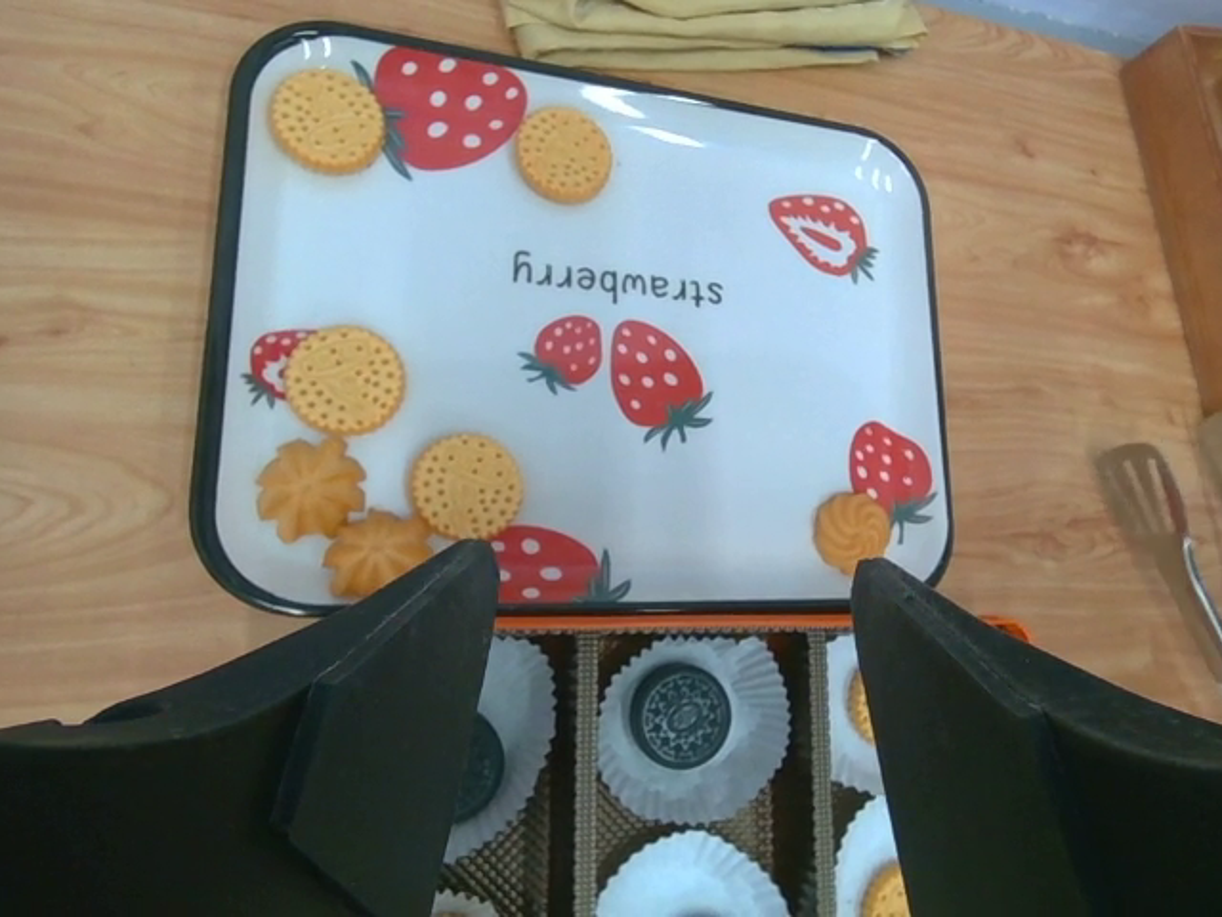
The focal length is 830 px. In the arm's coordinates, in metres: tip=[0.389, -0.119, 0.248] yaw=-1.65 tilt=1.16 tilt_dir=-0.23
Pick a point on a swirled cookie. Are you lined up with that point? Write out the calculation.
Swirled cookie: at (850, 516)
Spot straight below the gripper: (516, 629)
Error right in the image ≈ 0.168 m
Error up in the image ≈ 0.063 m
Image right, in the arm's axes = (cos(yaw), sin(yaw)) = (cos(-1.65), sin(-1.65)) = (-0.079, -0.997)
Image up, in the arm's axes = (-sin(yaw), cos(yaw)) = (0.997, -0.079)
Move = error right · image right + error up · image up = 0.168 · (-0.079, -0.997) + 0.063 · (0.997, -0.079) = (0.050, -0.172) m
New position = tip + move = (0.389, -0.119) + (0.050, -0.172) = (0.439, -0.291) m
Length of the move = √(0.050² + (-0.172)²) = 0.179 m
Lined up (within 0.02 m)? 0.179 ≥ 0.02, so no
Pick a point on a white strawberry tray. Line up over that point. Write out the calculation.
White strawberry tray: at (676, 333)
Spot straight below the gripper: (516, 629)
Error right in the image ≈ 0.075 m
Error up in the image ≈ 0.150 m
Image right, in the arm's axes = (cos(yaw), sin(yaw)) = (cos(-1.65), sin(-1.65)) = (-0.079, -0.997)
Image up, in the arm's axes = (-sin(yaw), cos(yaw)) = (0.997, -0.079)
Move = error right · image right + error up · image up = 0.075 · (-0.079, -0.997) + 0.150 · (0.997, -0.079) = (0.144, -0.087) m
New position = tip + move = (0.389, -0.119) + (0.144, -0.087) = (0.533, -0.206) m
Length of the move = √(0.144² + (-0.087)²) = 0.168 m
Lined up already (within 0.02 m)? 0.168 ≥ 0.02, so no
